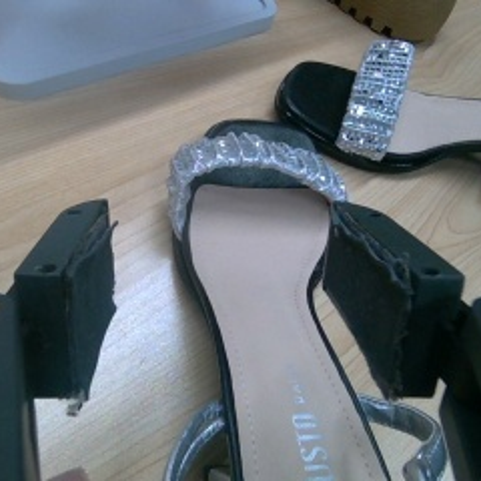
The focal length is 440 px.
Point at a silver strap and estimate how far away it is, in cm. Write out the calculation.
Position in the image: (379, 85)
Endpoints: (353, 90), (399, 104)
Size in the image = sqrt((399 - 353)**2 + (104 - 90)**2) = 48 px
Actual size ~ 2.9 cm
Distance = focal length * actual size / size in the image = 440 * 2.9 / 48 = 26.6 cm
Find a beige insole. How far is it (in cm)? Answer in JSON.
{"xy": [259, 227], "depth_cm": 22.9}
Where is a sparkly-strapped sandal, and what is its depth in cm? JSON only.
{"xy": [255, 189], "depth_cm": 24.1}
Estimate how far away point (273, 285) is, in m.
0.20
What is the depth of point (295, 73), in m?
0.30
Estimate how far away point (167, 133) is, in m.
0.27
